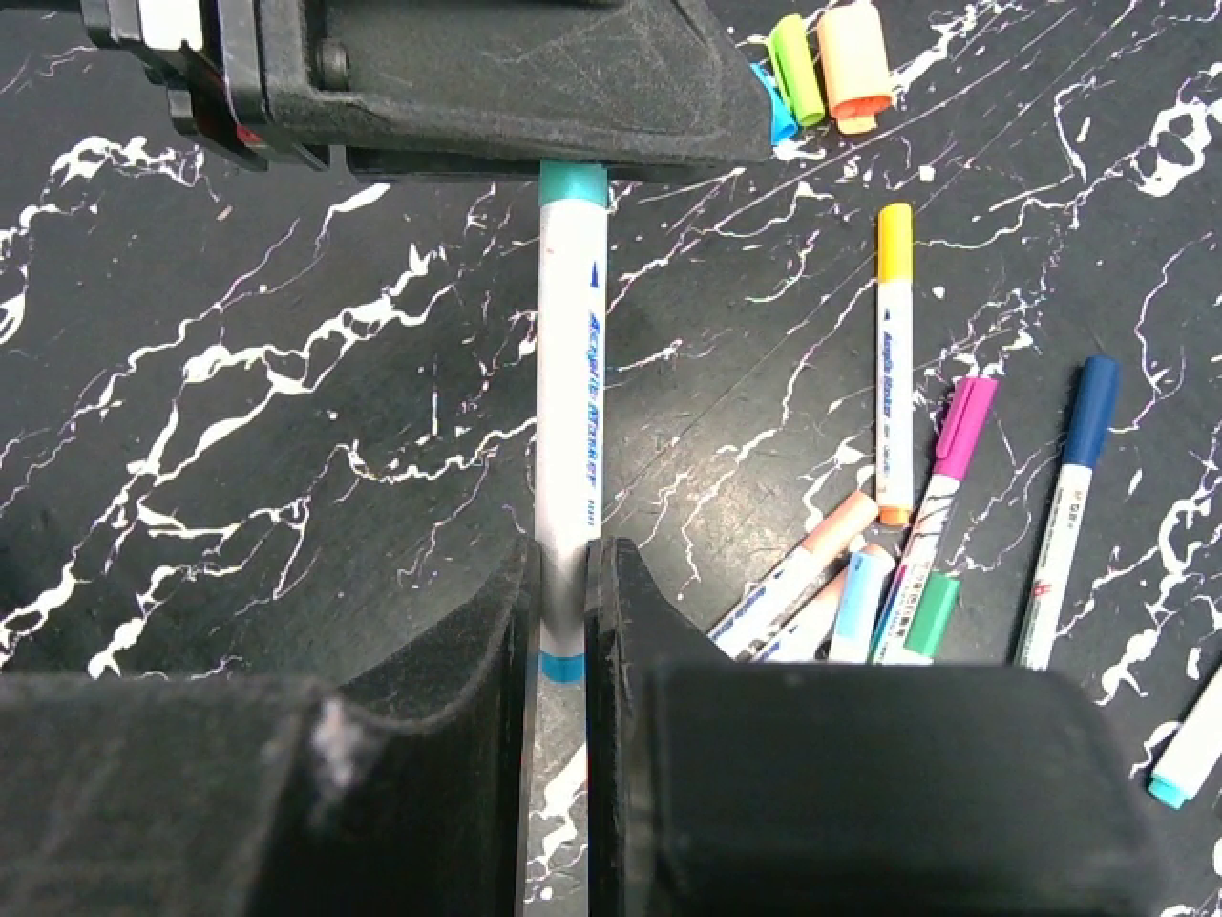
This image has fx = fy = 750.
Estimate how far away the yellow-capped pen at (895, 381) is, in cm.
28.4
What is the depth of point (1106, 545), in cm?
27.9
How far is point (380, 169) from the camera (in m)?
0.151
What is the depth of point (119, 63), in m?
0.317
